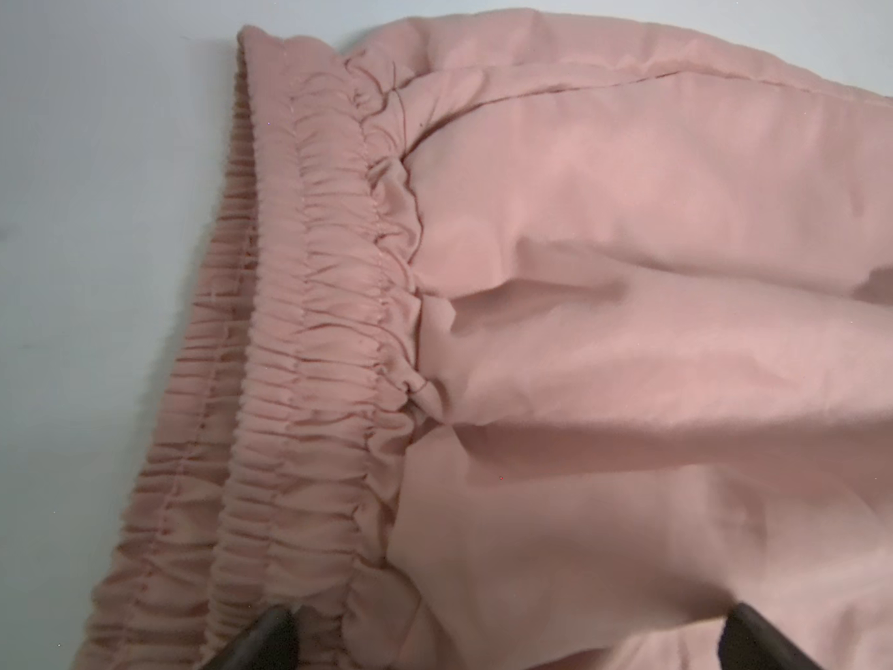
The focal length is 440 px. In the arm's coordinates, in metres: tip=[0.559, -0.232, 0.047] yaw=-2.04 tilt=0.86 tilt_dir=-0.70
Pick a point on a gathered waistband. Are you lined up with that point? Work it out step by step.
Gathered waistband: pixel (316, 371)
Where the gripper would land, going straight down: (494, 624)
Offset right in the image ≈ -0.045 m
Offset up in the image ≈ 0.054 m
Image right, in the arm's axes = (cos(yaw), sin(yaw)) = (cos(-2.04), sin(-2.04)) = (-0.452, -0.892)
Image up, in the arm's axes = (-sin(yaw), cos(yaw)) = (0.892, -0.452)
Move = offset right × image right + offset up × image up = -0.045 × (-0.452, -0.892) + 0.054 × (0.892, -0.452) = (0.069, 0.016) m
Target = tip + move = (0.559, -0.232) + (0.069, 0.016) = (0.628, -0.216) m
Distance to move = √(0.069² + 0.016²) = 0.071 m
Lined up (within 0.02 m)? 0.071 ≥ 0.02, so no
